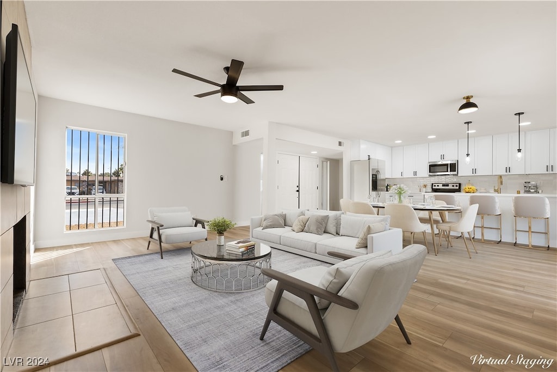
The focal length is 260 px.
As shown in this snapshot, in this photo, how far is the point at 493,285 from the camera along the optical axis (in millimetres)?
3176

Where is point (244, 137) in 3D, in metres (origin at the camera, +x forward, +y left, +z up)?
(6.79, 0.88, 1.26)

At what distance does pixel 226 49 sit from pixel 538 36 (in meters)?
3.13

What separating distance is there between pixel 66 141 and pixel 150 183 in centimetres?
167

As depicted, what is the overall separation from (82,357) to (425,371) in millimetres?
2276

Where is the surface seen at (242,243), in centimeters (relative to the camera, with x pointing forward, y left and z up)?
(328, 45, -72)

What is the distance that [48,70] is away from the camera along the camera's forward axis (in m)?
3.56

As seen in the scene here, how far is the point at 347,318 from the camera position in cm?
149

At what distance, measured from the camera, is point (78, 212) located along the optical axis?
5207 millimetres

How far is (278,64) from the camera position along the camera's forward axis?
3246 mm

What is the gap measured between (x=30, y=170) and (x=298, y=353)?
8.91ft

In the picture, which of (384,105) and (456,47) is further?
(384,105)

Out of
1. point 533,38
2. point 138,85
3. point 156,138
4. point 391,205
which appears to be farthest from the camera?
point 156,138

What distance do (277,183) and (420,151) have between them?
467 centimetres

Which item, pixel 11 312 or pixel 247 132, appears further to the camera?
pixel 247 132

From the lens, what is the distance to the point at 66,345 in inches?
75.6

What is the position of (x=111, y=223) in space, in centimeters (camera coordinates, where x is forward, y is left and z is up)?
(560, 356, -80)

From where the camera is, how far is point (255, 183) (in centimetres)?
778

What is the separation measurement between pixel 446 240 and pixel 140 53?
6426mm

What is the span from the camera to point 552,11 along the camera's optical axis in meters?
2.21

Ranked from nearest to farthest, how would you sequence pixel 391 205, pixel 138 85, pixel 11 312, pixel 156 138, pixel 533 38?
pixel 11 312 < pixel 533 38 < pixel 138 85 < pixel 391 205 < pixel 156 138

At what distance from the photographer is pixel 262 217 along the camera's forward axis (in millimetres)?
5133

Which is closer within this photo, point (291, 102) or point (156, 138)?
point (291, 102)
